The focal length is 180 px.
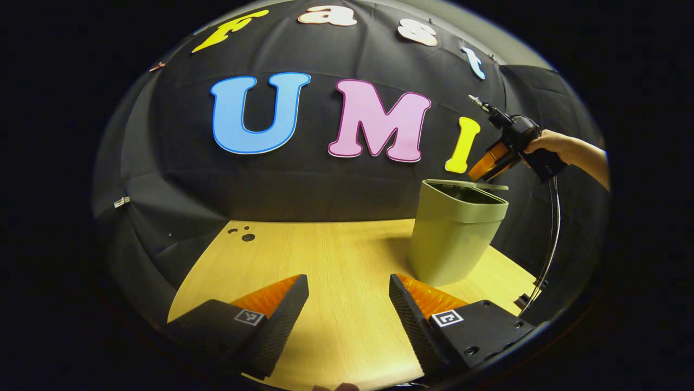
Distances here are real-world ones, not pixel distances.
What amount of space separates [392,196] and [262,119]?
56.2 centimetres

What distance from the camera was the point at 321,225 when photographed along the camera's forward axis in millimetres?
669

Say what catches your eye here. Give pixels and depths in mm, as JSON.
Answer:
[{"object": "olive-green plastic desktop garbage bin", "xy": [450, 239], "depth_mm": 328}, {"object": "pale wooden desktop", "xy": [336, 255], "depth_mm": 497}]

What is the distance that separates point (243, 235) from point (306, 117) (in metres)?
0.491

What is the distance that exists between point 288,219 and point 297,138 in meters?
0.340

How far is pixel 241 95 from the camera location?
350 mm

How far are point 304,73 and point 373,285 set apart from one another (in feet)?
2.286

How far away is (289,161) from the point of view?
508 mm

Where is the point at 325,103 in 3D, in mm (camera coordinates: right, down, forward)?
(-68, -324, 442)

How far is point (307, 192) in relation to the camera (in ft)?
1.918

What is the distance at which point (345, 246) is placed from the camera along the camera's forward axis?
0.548 metres

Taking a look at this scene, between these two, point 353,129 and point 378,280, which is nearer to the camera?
point 378,280

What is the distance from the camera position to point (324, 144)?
508 mm

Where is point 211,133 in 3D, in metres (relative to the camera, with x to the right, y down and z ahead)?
(-0.430, -0.237, 0.380)

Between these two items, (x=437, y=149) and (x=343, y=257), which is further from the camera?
(x=437, y=149)

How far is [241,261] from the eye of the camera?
15.75 inches

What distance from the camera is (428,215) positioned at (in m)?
0.411

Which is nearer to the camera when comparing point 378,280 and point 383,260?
point 378,280
